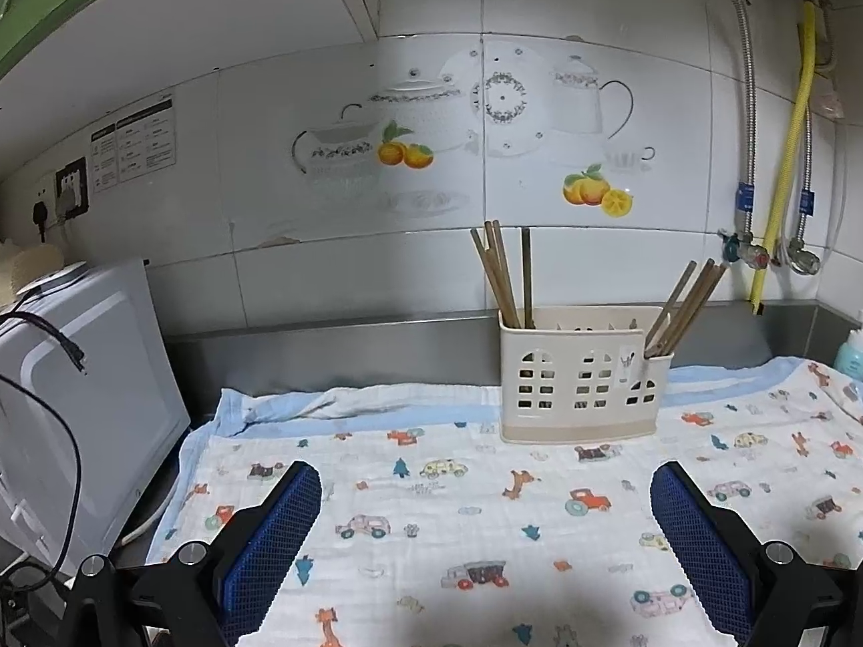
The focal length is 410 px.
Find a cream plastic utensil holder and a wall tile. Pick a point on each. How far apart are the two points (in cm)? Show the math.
Cream plastic utensil holder: at (579, 379), depth ≈ 42.6 cm
Wall tile: at (653, 156), depth ≈ 47.8 cm
Difference across the image ≈ 31.8 cm
Depth difference = 47.8 − 42.6 = 5.2 cm
Straight-line distance = √(difference across the image² + depth difference²) = √(31.8² + 5.2²) = 32.2 cm
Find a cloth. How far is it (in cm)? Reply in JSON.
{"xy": [482, 605], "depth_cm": 27.6}
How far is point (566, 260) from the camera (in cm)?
52.6
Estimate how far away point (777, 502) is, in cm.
33.9
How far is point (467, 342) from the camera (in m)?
0.522
